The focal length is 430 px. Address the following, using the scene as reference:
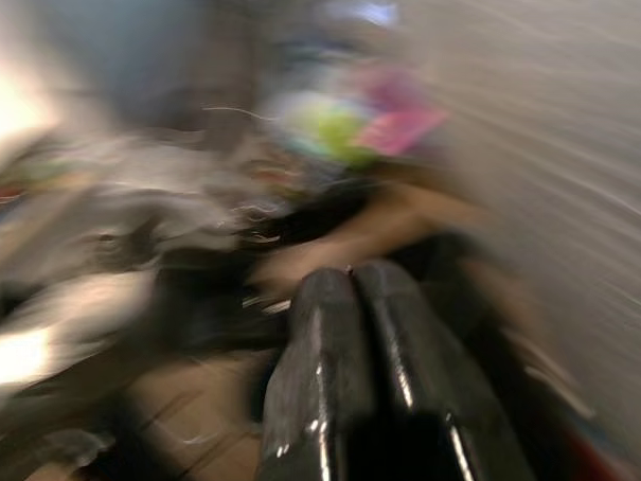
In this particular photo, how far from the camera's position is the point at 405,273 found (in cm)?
8.5

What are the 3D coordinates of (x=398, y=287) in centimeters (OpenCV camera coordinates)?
(1.4, 0.9, 7.7)

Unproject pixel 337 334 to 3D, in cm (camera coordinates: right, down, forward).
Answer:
(0.3, 1.5, 6.7)

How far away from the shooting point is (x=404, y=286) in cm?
7.8

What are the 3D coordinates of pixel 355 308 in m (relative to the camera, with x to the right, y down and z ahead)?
(0.006, 0.012, 0.074)

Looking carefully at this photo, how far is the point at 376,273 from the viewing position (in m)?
0.082

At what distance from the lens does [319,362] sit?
0.062 metres

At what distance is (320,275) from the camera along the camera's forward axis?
0.084 meters

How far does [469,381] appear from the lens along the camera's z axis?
0.205 feet

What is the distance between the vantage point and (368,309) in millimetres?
75

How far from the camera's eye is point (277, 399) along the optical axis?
0.062 m

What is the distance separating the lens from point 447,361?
64 millimetres
